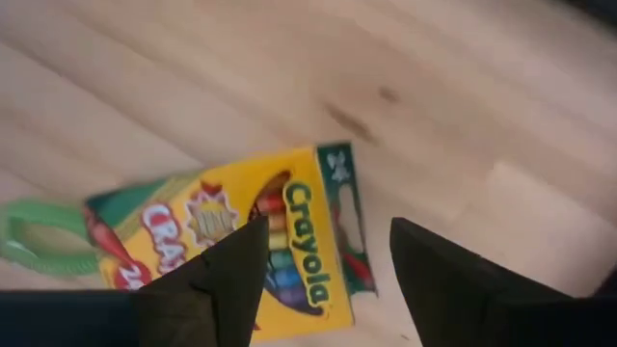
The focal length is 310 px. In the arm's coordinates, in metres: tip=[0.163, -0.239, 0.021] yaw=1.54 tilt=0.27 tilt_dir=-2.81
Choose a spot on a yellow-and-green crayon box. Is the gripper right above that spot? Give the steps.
Yellow-and-green crayon box: pixel (301, 246)
Going straight down, the gripper lands at: (336, 211)
Gap right in the picture ≈ -0.014 m
Gap up in the picture ≈ -0.012 m
Picture right, in the arm's axes = (cos(yaw), sin(yaw)) = (cos(1.54), sin(1.54)) = (0.031, 1.000)
Picture up, in the arm's axes = (-sin(yaw), cos(yaw)) = (-1.000, 0.031)
Move = gap right * picture right + gap up * picture up = -0.014 * (0.031, 1.000) + (-0.012) * (-1.000, 0.031) = (0.012, -0.014) m
New position = tip + move = (0.163, -0.239) + (0.012, -0.014) = (0.175, -0.253) m
Length of the move = sqrt(0.012^2 + (-0.014)^2) = 0.018 m
Lined up (within 0.02 m)? 0.018 < 0.02, so yes
